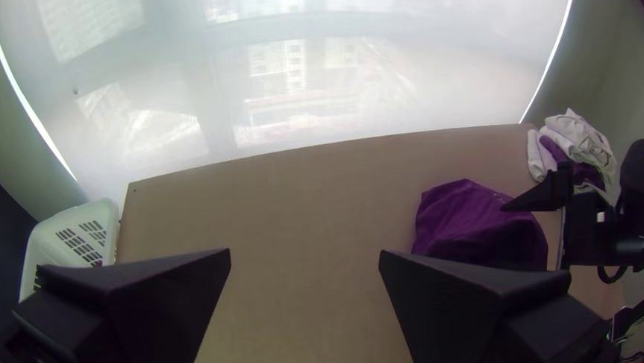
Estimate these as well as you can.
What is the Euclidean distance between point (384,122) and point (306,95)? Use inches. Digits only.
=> 11.3
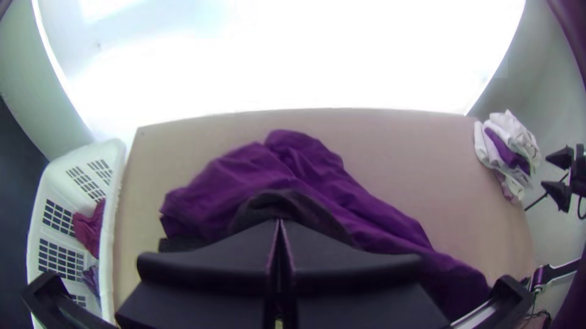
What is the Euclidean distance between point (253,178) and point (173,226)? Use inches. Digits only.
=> 4.8
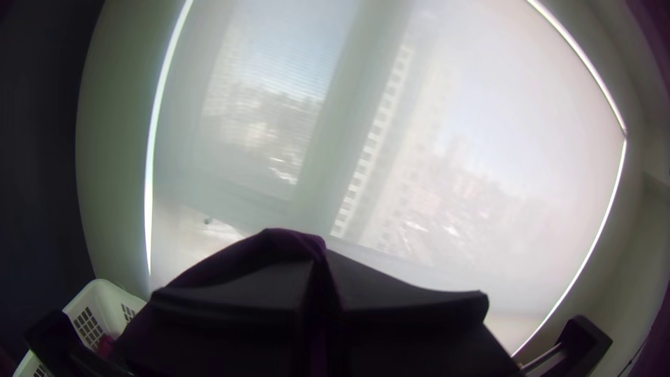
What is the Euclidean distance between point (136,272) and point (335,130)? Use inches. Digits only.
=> 39.4
